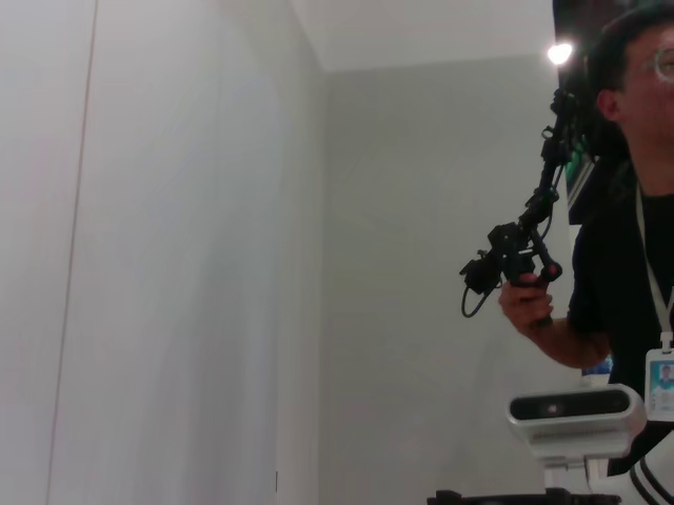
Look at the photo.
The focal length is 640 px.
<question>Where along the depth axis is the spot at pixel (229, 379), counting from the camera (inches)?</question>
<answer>42.7 in</answer>
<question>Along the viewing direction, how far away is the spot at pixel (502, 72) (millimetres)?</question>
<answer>1771 mm</answer>
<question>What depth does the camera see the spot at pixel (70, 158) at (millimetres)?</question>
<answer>675 mm</answer>
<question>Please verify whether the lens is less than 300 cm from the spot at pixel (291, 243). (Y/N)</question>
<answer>Y</answer>
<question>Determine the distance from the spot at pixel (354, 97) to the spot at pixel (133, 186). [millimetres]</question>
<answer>1170 mm</answer>
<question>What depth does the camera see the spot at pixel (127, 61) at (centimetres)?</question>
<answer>79.3 cm</answer>
